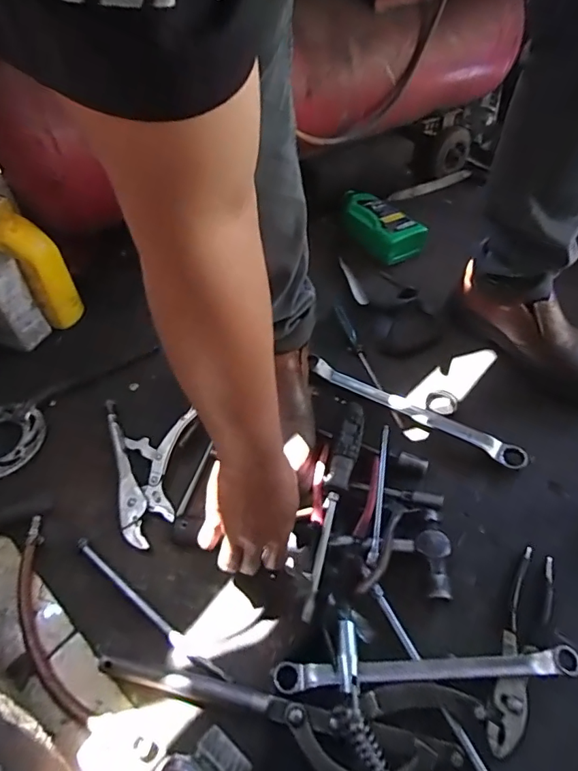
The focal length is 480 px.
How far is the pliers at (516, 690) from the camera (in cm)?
47.4
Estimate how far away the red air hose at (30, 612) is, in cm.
50.5
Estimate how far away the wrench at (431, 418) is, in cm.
67.4
